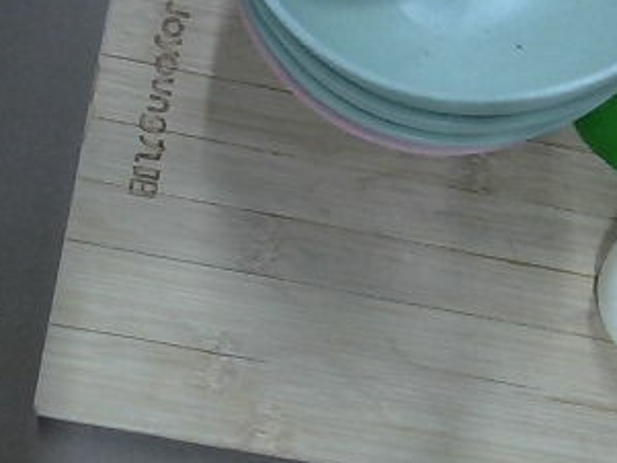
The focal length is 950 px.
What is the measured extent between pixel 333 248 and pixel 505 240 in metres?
0.06

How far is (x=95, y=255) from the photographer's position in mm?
337

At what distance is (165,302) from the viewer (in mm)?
339

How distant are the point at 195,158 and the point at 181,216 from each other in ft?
0.07

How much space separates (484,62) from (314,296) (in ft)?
0.35

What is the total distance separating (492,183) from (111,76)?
14.4 centimetres

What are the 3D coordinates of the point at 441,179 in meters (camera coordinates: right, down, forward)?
(0.049, -0.019, 0.351)

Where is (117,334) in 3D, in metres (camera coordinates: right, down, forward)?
(-0.069, 0.037, 0.337)

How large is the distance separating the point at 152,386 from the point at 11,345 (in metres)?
0.06

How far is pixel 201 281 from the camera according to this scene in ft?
1.12

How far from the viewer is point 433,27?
294 millimetres

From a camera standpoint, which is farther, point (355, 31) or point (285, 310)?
point (285, 310)

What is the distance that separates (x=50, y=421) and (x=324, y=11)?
0.18 m

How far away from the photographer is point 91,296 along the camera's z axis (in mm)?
336

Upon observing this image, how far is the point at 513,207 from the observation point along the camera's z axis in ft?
1.16

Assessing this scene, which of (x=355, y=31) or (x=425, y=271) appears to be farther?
(x=425, y=271)

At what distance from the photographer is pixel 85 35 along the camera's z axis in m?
0.35

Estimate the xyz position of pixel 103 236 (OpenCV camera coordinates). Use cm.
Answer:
(-7.3, 0.2, 33.7)

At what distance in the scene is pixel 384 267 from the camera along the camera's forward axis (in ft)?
1.14

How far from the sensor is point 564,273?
1.169 ft
